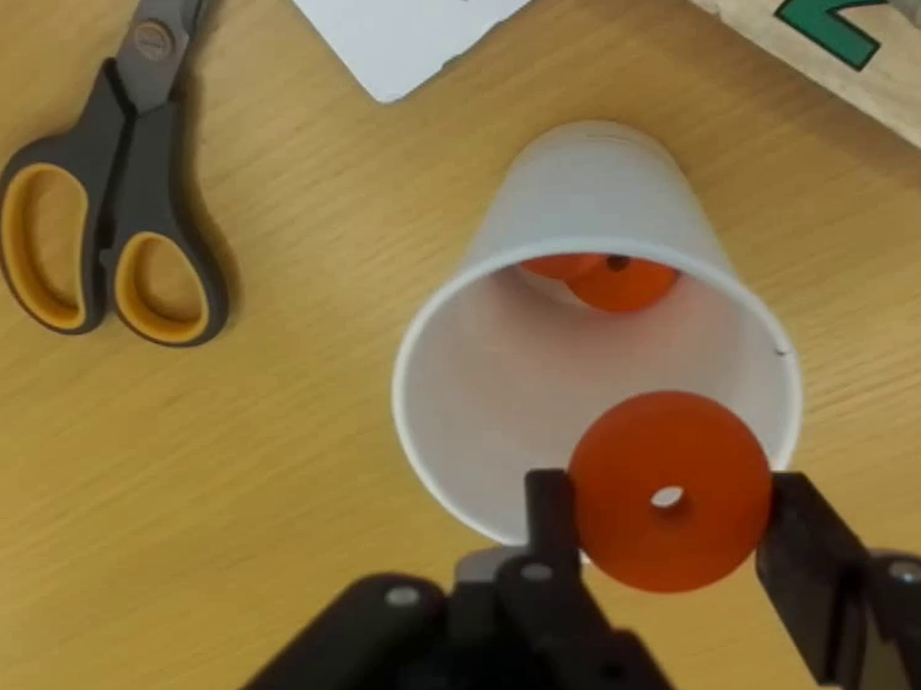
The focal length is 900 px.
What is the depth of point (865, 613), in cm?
12.0
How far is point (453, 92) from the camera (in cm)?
26.5
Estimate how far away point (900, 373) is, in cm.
31.0
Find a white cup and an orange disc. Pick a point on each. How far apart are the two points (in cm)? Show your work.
White cup: pixel (520, 362), depth: about 25.9 cm
Orange disc: pixel (668, 442), depth: about 15.8 cm
Offset in the image plane: about 3.0 cm
Depth offset = 25.9 - 15.8 = 10.1 cm
Total distance = sqrt(offset in the image plane^2 + depth offset^2) = sqrt(3.0^2 + 10.1^2) = 10.5 cm
